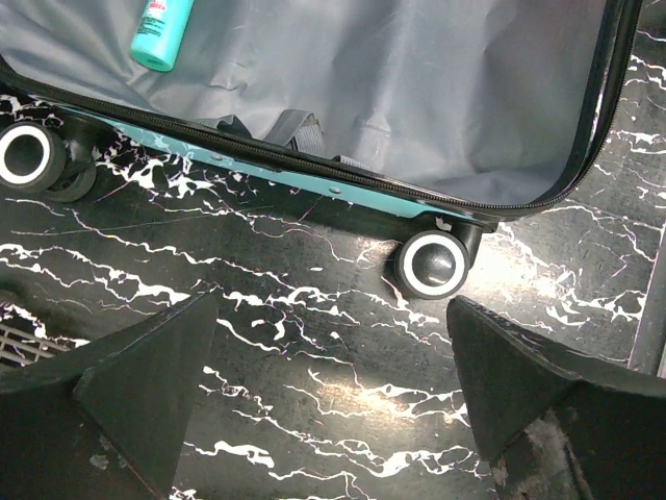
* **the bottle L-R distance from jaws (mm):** left: 148
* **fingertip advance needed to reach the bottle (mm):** 267
